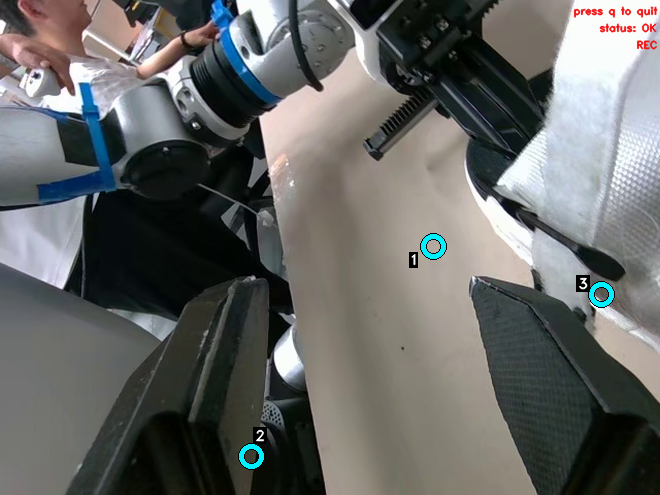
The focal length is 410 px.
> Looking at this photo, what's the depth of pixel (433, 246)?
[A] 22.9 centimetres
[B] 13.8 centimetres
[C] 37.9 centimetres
[A] 22.9 centimetres
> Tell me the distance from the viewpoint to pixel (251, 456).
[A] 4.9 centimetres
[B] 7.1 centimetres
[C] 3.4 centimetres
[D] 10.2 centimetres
[B] 7.1 centimetres
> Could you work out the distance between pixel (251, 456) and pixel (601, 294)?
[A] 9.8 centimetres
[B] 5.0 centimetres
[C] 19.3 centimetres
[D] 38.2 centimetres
[A] 9.8 centimetres
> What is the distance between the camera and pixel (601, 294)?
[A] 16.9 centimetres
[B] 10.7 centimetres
[B] 10.7 centimetres
